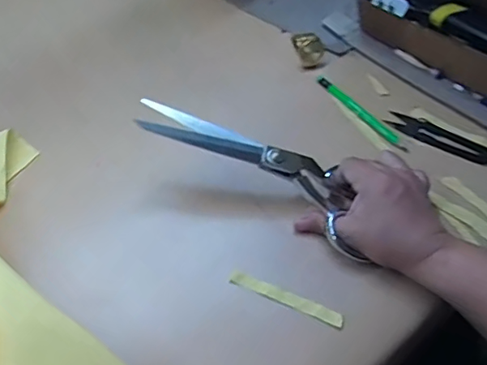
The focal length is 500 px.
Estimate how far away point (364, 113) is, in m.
0.514
